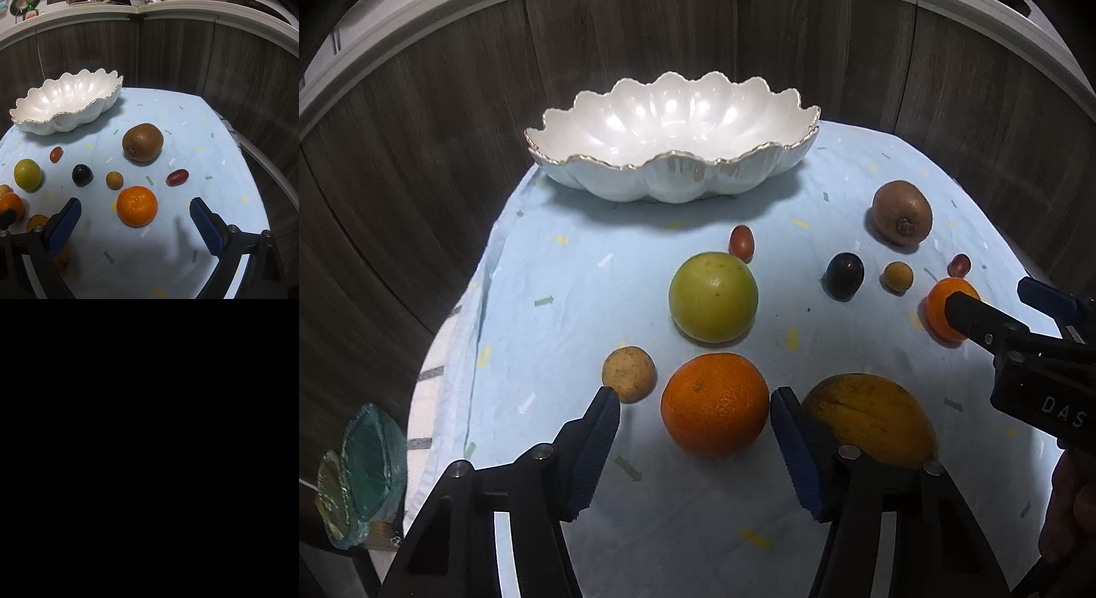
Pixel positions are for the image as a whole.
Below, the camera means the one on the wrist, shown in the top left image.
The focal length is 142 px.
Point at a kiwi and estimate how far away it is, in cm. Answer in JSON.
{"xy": [143, 142], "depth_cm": 18.4}
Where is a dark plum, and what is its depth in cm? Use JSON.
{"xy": [81, 175], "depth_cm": 17.5}
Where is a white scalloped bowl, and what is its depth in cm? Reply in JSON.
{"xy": [52, 126], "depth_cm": 20.3}
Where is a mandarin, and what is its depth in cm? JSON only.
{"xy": [136, 206], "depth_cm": 13.6}
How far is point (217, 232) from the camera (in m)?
0.062
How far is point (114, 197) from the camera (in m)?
0.176
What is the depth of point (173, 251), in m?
0.127
